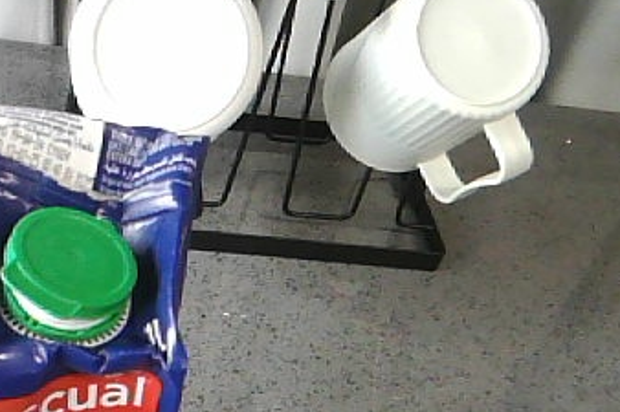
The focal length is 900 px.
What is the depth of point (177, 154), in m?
0.23
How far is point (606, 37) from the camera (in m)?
0.69
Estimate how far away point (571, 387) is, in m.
0.48
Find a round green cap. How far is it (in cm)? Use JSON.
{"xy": [68, 273], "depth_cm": 20.1}
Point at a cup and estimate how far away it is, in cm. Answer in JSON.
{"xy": [439, 72], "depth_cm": 41.4}
